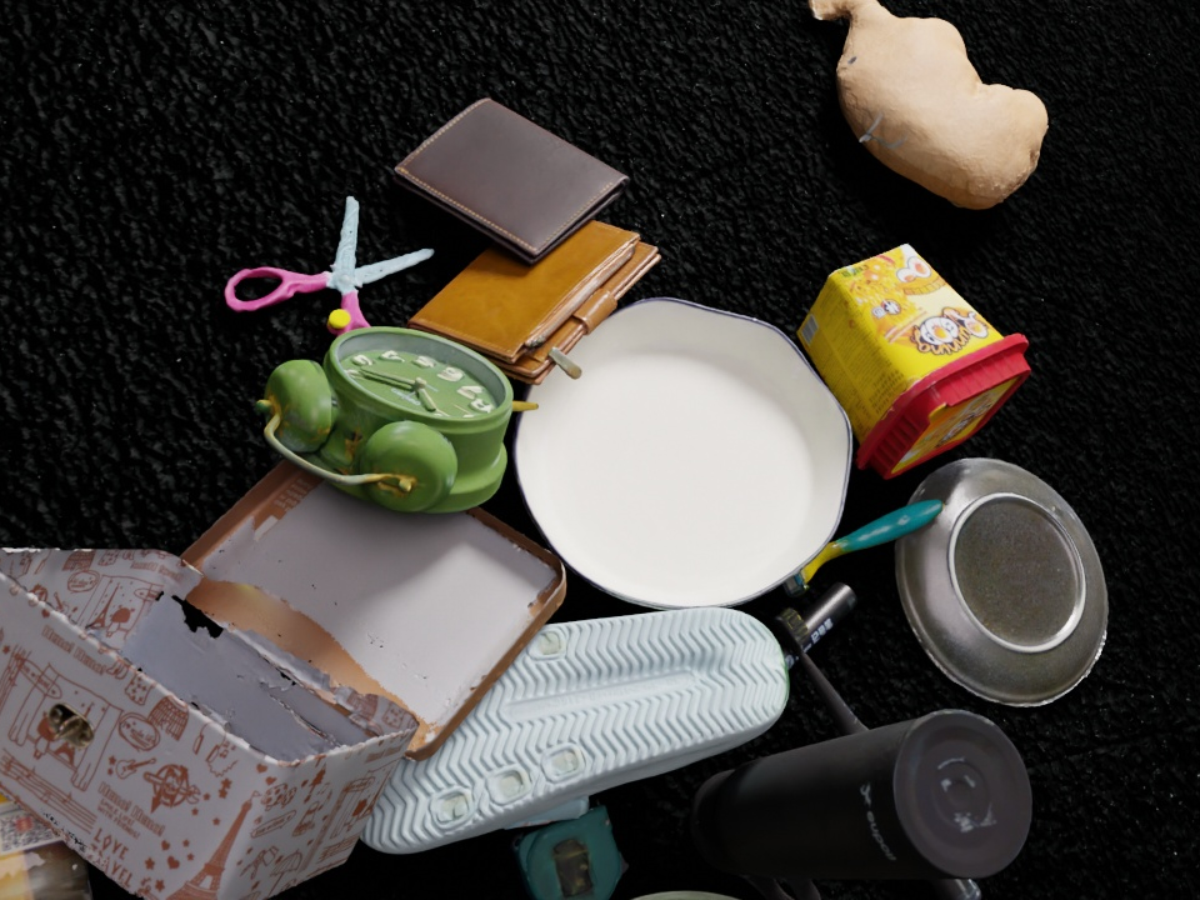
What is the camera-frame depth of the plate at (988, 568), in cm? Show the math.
Opposite edges: (1004, 461), (1004, 705)
Actual size across the line of sight ≈ 17.1 cm
Size in the image = 705 - 461 = 244 px
Focal length ≈ 1150 px
Depth = focal length * actual size / size in the image = 1150 * 17.1 / 244 = 80.6 cm
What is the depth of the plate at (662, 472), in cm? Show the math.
Opposite edges: (512, 448), (852, 448)
Actual size across the line of sight ≈ 21.0 cm
Size in the image = 852 - 512 = 340 px
Depth = focal length * actual size / size in the image = 1150 * 21.0 / 340 = 71.0 cm
